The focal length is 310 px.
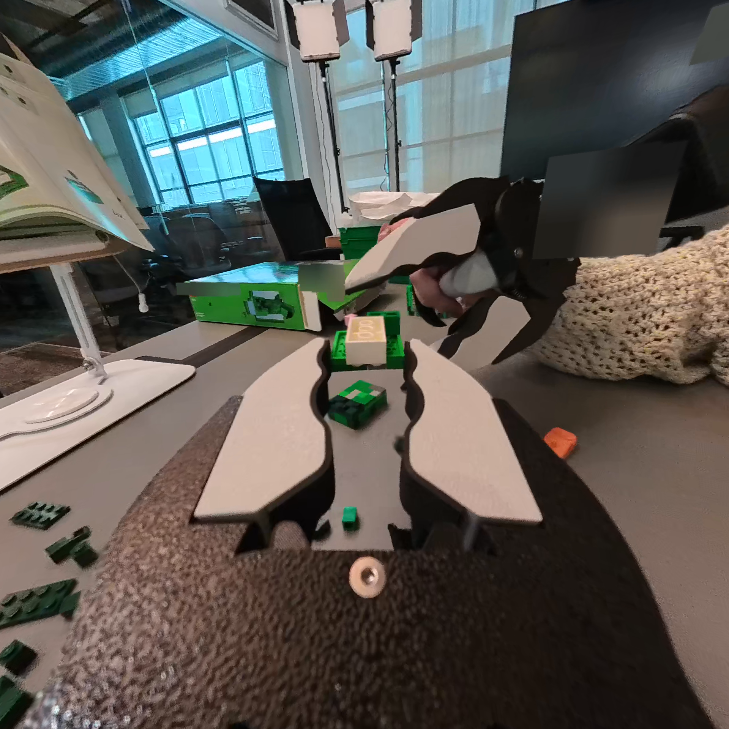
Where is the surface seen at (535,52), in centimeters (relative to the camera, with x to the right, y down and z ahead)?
(115.1, -209.7, 205.4)

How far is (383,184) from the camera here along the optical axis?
403.8 cm

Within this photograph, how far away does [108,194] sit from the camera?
358 millimetres

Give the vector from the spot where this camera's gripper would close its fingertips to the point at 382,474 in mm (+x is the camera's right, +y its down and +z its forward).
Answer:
(12, 86, 71)

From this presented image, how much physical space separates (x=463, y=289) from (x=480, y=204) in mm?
51

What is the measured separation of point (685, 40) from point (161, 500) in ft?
10.499

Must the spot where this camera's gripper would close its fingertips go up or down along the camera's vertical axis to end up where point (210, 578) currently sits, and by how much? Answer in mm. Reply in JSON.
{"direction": "down", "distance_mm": 44}

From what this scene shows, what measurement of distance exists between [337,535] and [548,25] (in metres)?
3.157

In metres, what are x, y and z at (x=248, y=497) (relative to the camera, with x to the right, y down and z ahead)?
(-0.025, 0.028, 0.065)

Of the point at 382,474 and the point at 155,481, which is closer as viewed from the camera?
the point at 155,481

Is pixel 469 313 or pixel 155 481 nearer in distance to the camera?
pixel 155 481

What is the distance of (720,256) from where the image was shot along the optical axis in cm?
23.9

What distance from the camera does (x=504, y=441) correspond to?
7.9 centimetres

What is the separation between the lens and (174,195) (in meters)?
4.943

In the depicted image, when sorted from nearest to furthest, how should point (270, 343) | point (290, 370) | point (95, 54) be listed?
point (290, 370) < point (270, 343) < point (95, 54)

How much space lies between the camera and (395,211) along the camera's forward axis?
63.9 centimetres

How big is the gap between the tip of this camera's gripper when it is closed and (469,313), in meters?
0.084

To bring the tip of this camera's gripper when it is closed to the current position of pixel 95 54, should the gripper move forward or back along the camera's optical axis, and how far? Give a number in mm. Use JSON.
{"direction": "forward", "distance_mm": 3418}

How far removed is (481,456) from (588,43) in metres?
3.111

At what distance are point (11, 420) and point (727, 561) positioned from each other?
559 mm

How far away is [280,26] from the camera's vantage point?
132.02 inches

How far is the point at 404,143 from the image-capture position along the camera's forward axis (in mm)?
3783

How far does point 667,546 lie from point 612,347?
6.59 inches

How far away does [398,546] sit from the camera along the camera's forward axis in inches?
6.60

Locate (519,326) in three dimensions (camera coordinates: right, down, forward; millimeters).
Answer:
(94, -23, 185)

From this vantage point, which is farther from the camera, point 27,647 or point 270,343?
point 270,343

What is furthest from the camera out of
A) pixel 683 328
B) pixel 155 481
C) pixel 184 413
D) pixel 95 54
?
pixel 95 54
